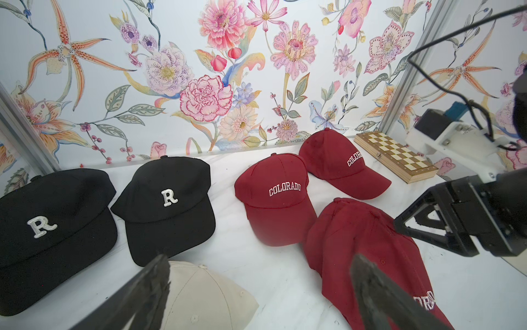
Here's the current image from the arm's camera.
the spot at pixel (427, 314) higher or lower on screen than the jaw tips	Lower
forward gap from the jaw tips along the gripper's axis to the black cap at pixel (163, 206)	23.2 cm
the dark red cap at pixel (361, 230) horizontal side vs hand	Right
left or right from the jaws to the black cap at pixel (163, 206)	Left
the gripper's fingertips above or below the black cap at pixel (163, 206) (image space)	Below
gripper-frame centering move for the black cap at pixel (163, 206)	Left 19.7 cm / down 15.9 cm
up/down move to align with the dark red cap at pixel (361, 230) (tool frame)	Down 13.7 cm
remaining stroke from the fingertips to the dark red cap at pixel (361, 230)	15.2 cm
